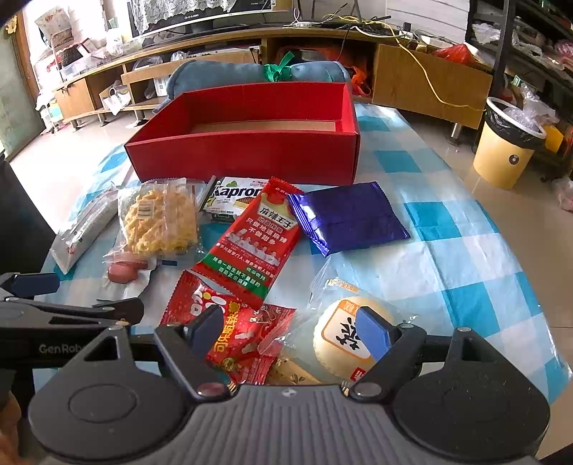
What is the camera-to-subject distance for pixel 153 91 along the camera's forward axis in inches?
40.00

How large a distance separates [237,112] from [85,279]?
0.347m

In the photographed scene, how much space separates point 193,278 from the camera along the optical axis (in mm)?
213

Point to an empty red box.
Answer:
(247,153)

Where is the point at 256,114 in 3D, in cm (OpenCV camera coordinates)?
(-5.6, -22.6, 40.9)

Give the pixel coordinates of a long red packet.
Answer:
(250, 243)

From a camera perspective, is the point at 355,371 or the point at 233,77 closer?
the point at 355,371

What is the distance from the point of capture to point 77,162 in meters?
0.964

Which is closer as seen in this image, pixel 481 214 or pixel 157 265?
pixel 157 265

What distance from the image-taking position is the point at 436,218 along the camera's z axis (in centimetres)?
26.4

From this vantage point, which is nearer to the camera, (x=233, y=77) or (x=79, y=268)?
(x=79, y=268)

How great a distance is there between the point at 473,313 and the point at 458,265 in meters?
0.052

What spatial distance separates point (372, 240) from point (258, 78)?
0.393 meters

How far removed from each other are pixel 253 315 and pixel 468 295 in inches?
7.67

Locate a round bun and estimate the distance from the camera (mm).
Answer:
[340,336], 158 mm

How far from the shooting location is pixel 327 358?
6.16 inches

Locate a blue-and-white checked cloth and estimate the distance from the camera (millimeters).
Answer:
(465, 258), 231 millimeters

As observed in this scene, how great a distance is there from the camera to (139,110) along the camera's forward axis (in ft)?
3.486

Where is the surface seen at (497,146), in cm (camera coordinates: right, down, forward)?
(70.8, -34.7, 65.6)

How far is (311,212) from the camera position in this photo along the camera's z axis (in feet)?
0.806

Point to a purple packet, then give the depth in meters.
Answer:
(349, 216), 0.248 meters

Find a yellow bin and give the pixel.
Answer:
(508,153)

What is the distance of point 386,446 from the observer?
0.123ft
